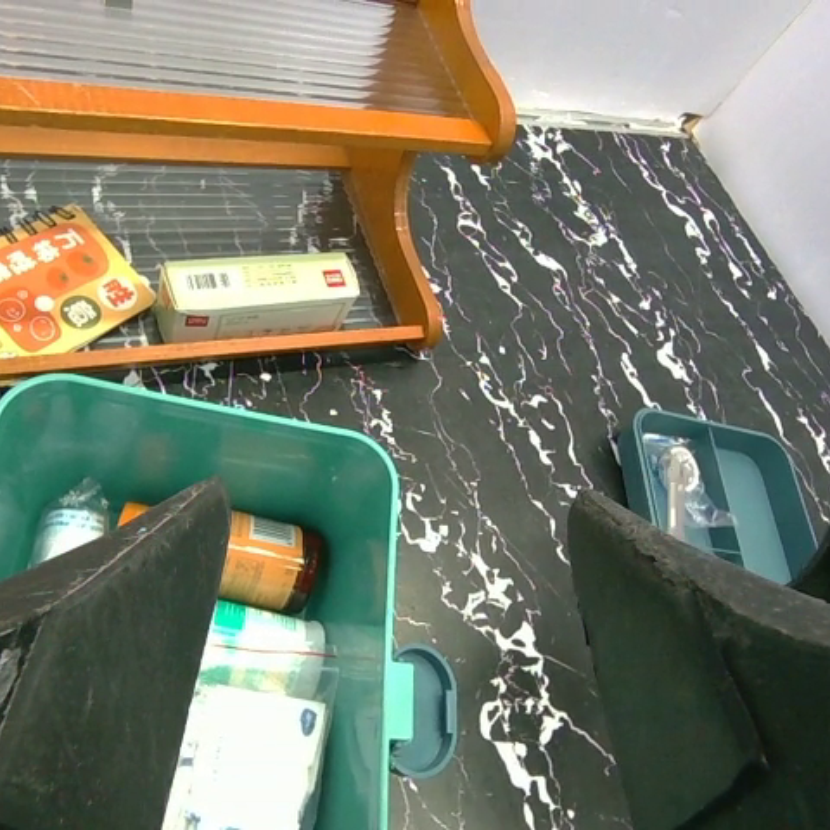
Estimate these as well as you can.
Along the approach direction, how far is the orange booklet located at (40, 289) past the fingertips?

0.223 m.

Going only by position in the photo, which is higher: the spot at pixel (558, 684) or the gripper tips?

The gripper tips.

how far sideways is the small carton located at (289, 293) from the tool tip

Left by 0.066 m.

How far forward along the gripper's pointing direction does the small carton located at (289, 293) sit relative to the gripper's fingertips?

0.232 m.

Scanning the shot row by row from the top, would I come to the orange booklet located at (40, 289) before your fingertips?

Yes.

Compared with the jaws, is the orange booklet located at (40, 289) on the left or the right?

Left.

